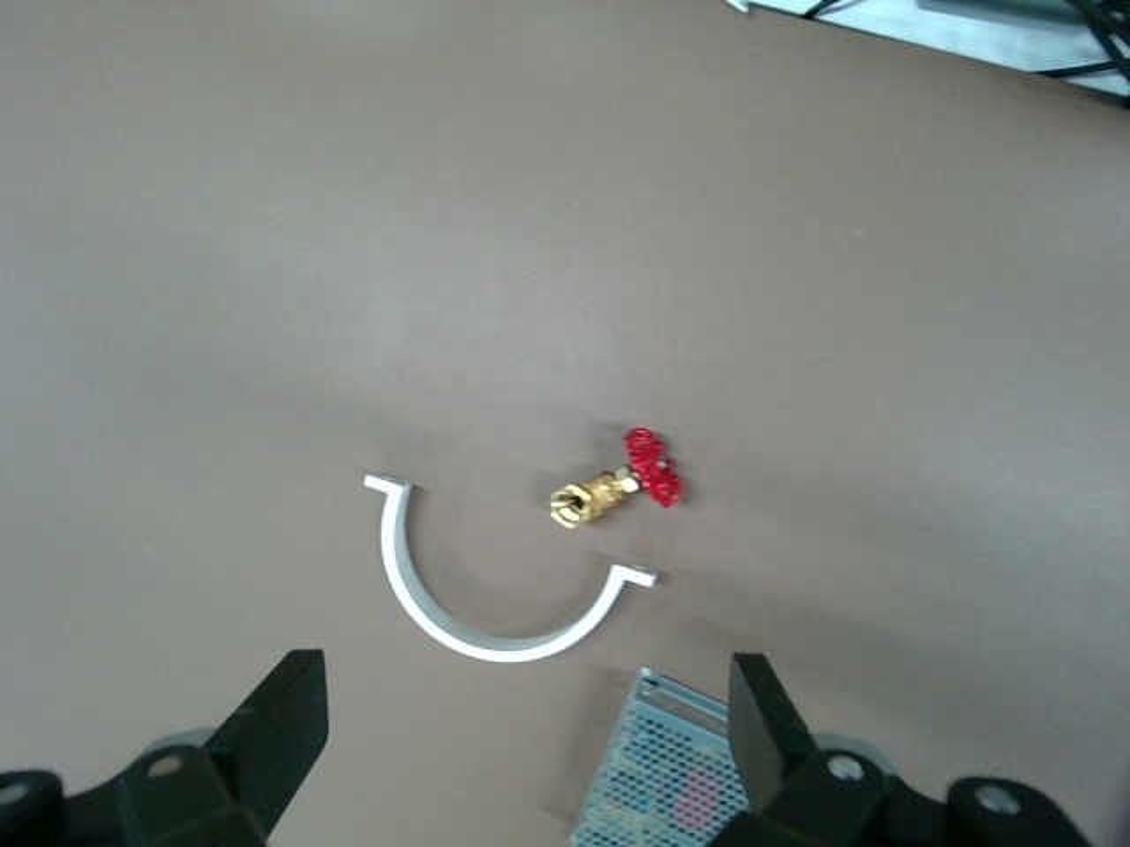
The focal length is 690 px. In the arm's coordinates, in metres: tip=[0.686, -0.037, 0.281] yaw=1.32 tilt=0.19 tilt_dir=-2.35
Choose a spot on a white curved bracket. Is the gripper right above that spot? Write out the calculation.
White curved bracket: at (421, 607)
Spot straight below the gripper: (627, 528)
Offset right in the picture ≈ -0.136 m
Offset up in the picture ≈ -0.052 m
Picture right, in the arm's axes = (cos(yaw), sin(yaw)) = (cos(1.32), sin(1.32)) = (0.248, 0.969)
Picture up, in the arm's axes = (-sin(yaw), cos(yaw)) = (-0.969, 0.248)
Move = offset right × picture right + offset up × picture up = -0.136 × (0.248, 0.969) + (-0.052) × (-0.969, 0.248) = (0.017, -0.145) m
Target = tip + move = (0.686, -0.037) + (0.017, -0.145) = (0.703, -0.182) m
Length of the move = √(0.017² + (-0.145)²) = 0.146 m
Lined up (within 0.02 m)? 0.146 ≥ 0.02, so no
